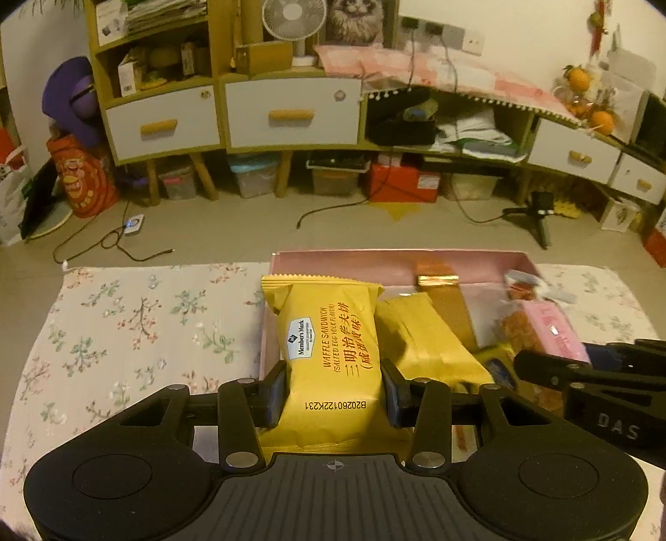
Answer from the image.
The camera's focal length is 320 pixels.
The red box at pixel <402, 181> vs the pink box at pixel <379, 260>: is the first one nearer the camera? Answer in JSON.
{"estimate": false}
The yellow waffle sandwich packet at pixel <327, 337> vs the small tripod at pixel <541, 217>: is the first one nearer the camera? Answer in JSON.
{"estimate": true}
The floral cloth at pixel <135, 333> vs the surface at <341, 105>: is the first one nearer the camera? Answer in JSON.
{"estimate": true}
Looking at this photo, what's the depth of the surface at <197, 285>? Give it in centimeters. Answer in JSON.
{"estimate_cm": 30.0}
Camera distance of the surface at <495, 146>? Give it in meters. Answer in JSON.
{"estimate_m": 0.844}
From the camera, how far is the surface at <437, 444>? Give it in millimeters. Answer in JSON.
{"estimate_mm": 63}
